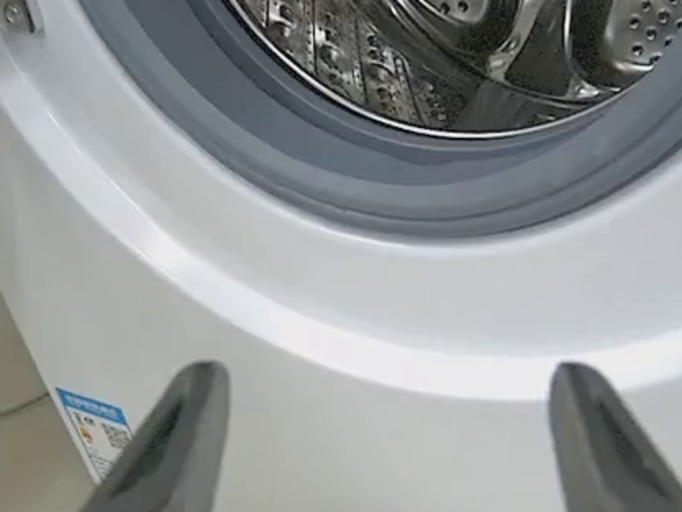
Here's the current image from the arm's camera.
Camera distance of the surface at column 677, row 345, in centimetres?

Approx. 33 cm

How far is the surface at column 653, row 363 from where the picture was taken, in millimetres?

Approx. 336 mm

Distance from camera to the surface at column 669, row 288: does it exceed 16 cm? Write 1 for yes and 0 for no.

1

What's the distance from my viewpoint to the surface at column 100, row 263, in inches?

Approx. 19 in

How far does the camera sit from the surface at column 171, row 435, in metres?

Approx. 0.09 m

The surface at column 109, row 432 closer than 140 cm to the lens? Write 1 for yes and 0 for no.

1

